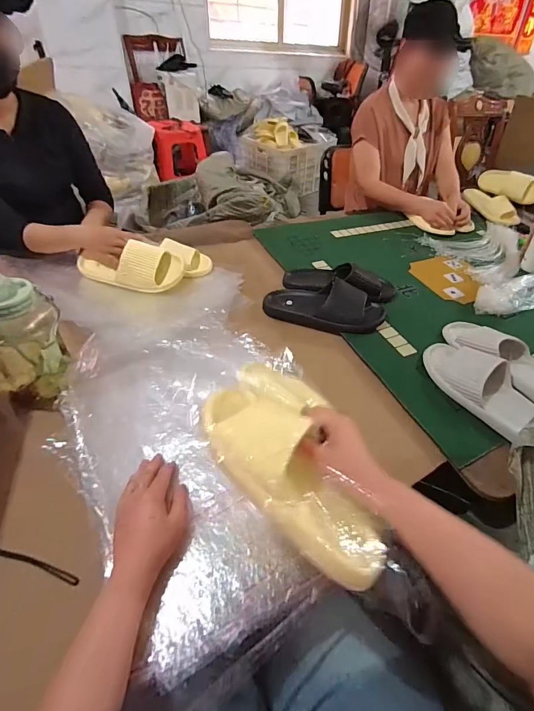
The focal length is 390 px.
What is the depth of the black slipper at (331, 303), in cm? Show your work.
Edge pixels: (267, 294), (382, 323)
Physical span parallel to the image plane: about 26.7 cm
Span in the image = sqrt((382 - 267)^2 + (323 - 294)^2) = 119 px
Distance = focal length * physical span / span in the image = 390 * 26.7 / 119 = 87.5 cm
